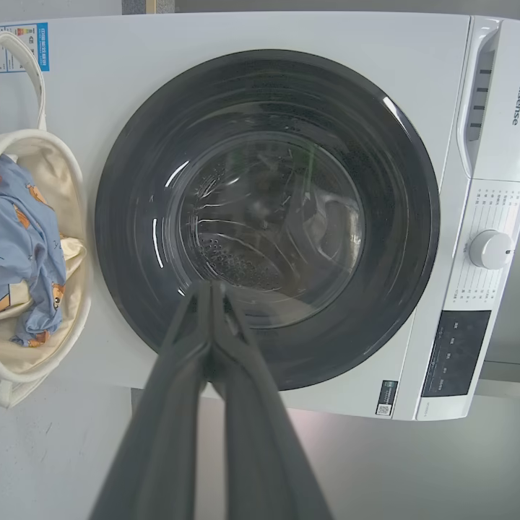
So that the arms' paths don't cross, which object should the right-hand arm in the image handle, the control knob near <490, 250> or the door near <266, 216>? Answer: the control knob
If the camera had to face away from the control knob near <490, 250>, which way would it rotate, left or right? Answer: left
